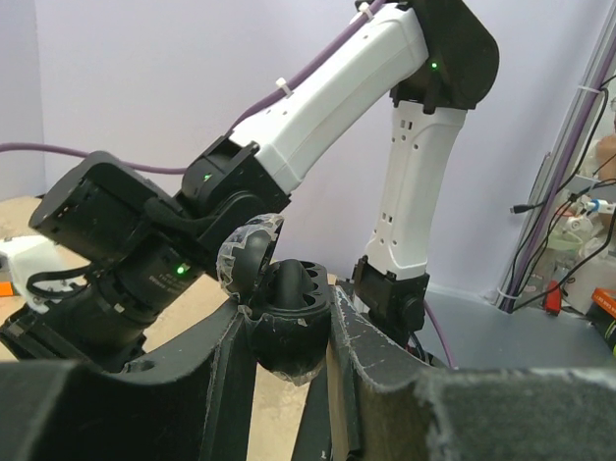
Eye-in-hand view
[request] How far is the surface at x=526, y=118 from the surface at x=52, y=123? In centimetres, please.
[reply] Approx. 95.0 cm.
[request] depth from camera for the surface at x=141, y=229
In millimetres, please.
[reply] Approx. 256 mm.
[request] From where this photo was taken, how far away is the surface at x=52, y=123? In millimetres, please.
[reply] Approx. 833 mm.
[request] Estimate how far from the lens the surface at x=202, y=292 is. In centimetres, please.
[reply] Approx. 61.1 cm.
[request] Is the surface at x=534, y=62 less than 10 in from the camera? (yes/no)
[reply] No.
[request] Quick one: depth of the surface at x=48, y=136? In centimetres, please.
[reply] Approx. 84.5 cm.
